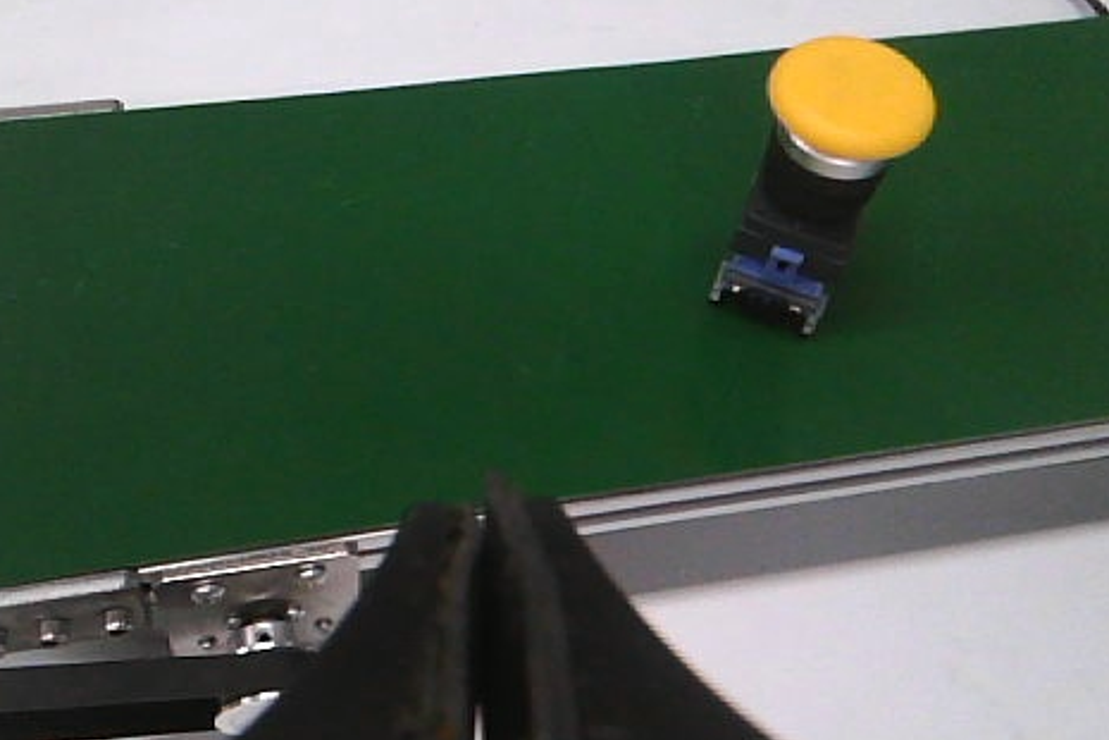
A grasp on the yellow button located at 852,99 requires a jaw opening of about 1.5 inches.
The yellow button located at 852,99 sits 11.0 inches from the camera.
